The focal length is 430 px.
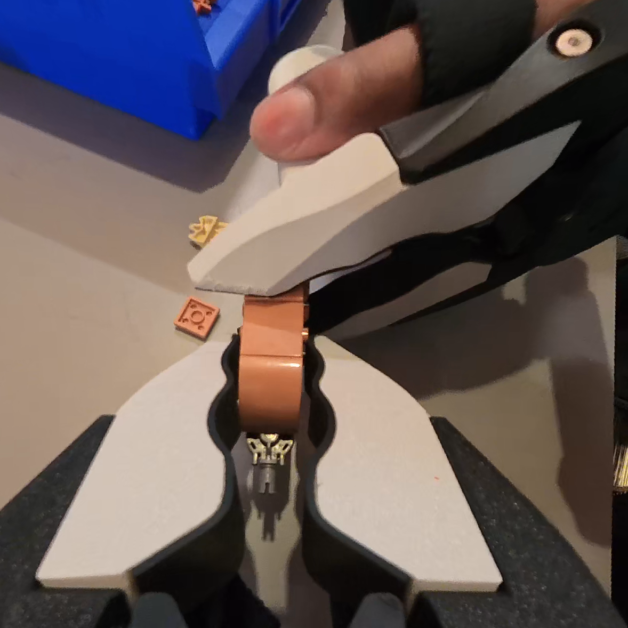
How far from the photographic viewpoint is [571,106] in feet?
0.33

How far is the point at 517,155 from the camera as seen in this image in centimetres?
10.8

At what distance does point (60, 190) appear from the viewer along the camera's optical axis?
22.0 centimetres

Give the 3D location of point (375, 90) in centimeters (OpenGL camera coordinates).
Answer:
(1.2, 4.7, -10.5)

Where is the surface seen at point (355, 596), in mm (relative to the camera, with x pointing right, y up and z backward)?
(7, -46, -65)

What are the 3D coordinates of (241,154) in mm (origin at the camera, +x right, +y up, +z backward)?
(-41, 83, -246)

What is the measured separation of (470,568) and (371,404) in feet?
0.13

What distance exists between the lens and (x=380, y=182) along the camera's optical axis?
0.323 feet

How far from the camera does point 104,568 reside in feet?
0.18

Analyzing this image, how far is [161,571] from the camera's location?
57 millimetres

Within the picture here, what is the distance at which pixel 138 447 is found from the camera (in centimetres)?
7.8

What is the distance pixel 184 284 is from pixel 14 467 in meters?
0.11

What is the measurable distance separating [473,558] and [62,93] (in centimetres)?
29.1

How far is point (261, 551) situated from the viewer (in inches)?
6.28

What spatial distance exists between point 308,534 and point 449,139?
8.2 cm

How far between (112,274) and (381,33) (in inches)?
5.88

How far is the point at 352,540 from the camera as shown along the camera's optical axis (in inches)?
2.49
